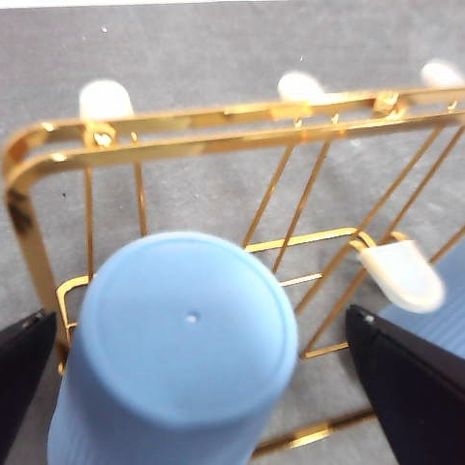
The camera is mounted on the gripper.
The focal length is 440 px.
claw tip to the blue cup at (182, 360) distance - 1.8 centimeters
